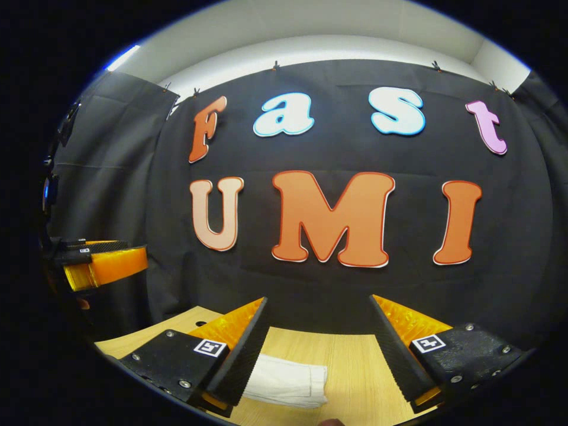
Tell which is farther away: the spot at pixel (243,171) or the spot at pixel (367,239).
spot at pixel (243,171)

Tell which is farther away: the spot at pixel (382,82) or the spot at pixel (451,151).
spot at pixel (382,82)

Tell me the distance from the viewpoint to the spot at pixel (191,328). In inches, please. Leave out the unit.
23.6

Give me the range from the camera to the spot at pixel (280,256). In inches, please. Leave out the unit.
23.3

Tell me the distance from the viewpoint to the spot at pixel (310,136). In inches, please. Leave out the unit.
22.1

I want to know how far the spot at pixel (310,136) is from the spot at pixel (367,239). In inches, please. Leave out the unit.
15.9

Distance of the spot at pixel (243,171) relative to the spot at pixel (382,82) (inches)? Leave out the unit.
25.3

